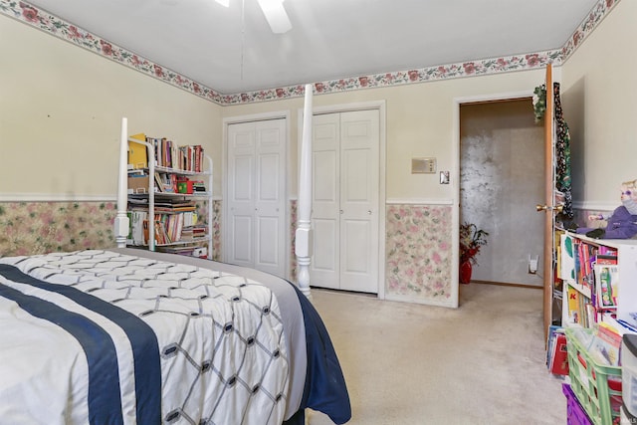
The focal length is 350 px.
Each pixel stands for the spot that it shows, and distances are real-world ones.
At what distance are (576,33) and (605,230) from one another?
1804mm

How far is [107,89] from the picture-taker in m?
2.89

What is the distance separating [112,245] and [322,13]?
8.14ft

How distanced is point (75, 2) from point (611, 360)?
338 centimetres

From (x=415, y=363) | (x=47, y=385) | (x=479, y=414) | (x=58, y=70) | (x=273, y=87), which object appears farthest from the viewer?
(x=273, y=87)

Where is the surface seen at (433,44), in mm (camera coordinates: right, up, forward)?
(967, 1415, 2910)

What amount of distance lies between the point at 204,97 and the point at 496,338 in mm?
3749

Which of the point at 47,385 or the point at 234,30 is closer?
the point at 47,385

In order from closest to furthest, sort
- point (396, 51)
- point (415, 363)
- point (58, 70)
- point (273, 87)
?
1. point (415, 363)
2. point (58, 70)
3. point (396, 51)
4. point (273, 87)

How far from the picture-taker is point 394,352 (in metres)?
2.27

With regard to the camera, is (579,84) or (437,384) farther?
(579,84)

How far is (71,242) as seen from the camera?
2.63m

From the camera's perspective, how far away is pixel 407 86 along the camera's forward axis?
11.4 ft

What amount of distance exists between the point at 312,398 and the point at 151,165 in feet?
7.34

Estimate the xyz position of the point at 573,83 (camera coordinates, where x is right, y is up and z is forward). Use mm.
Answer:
(2017, 1022, 2732)

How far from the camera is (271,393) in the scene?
42.8 inches

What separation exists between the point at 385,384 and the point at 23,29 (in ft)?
10.7

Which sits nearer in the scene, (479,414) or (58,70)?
(479,414)

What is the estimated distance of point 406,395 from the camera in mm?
1772

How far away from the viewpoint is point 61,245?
2561 mm

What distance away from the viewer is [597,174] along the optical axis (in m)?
2.32

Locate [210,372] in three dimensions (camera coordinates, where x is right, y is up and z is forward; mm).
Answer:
(-285, -423, 913)

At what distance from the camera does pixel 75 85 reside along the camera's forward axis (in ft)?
8.71
